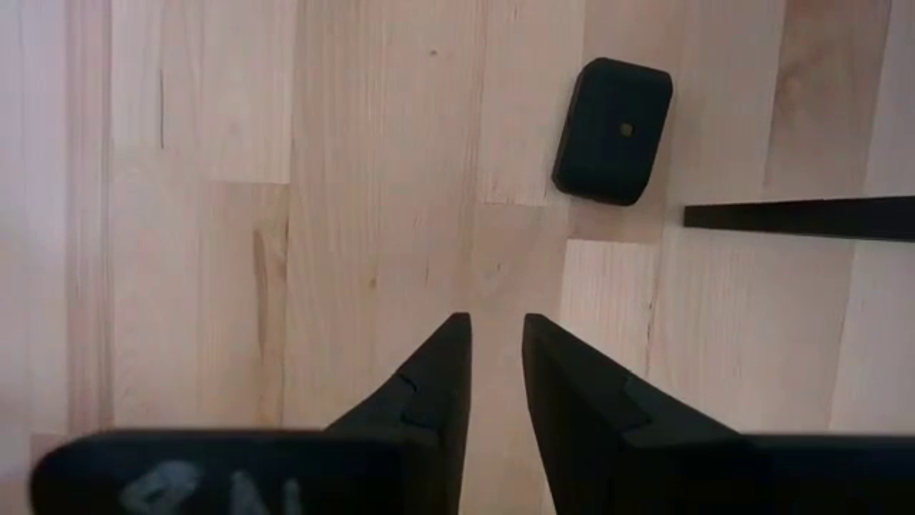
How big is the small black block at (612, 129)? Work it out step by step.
True span ≈ 6.2 cm
Edge pixels: (595, 199), (630, 64)
Apparent span = √((630 − 595)² + (199 − 64)²) = 139 px
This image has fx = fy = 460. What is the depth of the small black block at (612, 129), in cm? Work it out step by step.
Distance = focal length × true span / apparent span = 460 × 6.2 / 139 = 20.5 cm
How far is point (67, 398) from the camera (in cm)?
25.0
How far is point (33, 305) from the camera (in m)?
0.246
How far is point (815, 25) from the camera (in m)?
0.219
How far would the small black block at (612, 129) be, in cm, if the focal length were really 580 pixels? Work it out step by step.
Distance = focal length × true span / apparent span = 580 × 6.2 / 139 = 25.9 cm
